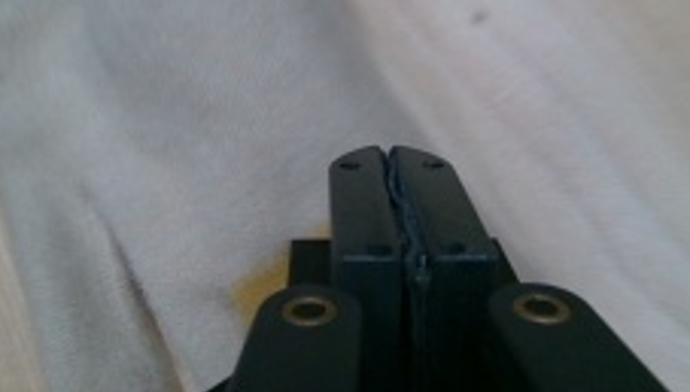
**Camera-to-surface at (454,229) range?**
3.2 inches

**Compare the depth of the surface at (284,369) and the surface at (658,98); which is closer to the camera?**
the surface at (284,369)

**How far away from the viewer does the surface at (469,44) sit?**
6.4 inches

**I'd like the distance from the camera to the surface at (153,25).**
5.6 inches

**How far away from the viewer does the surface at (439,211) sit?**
3.4 inches

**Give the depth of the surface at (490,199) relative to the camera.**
6.1 inches

